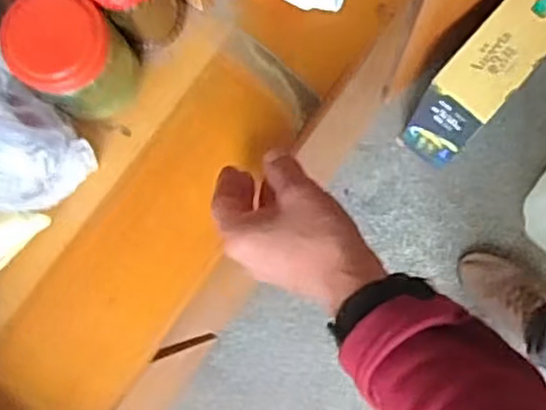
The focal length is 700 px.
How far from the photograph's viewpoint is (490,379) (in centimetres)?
35.1

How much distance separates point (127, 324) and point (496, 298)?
30.84 inches

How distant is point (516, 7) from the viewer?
92.0cm

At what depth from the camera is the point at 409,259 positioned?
1216 millimetres

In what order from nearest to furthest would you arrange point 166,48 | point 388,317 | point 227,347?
point 388,317 → point 166,48 → point 227,347

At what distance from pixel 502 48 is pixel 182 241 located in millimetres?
565

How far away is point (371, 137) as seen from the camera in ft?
4.048

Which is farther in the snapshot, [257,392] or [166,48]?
[257,392]

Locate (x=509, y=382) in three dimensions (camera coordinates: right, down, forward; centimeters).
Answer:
(11.8, 8.9, 35.1)

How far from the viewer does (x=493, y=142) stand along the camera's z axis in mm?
1250

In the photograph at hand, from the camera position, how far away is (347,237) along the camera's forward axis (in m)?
0.418

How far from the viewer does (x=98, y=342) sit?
555 mm

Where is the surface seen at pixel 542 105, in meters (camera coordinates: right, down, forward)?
(0.490, -0.180, 1.256)

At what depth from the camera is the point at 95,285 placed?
553mm

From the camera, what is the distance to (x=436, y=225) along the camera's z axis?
1224 millimetres

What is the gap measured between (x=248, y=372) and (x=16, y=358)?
2.219 ft

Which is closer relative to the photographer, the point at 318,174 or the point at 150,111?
the point at 150,111

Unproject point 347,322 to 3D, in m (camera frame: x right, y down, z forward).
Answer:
(0.041, 0.065, 0.390)

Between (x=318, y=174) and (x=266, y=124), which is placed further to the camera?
(x=318, y=174)

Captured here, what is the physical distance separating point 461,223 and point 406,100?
9.36 inches

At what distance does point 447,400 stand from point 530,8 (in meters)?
0.733

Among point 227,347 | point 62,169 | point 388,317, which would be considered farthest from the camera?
point 227,347

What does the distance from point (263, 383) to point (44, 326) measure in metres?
0.693
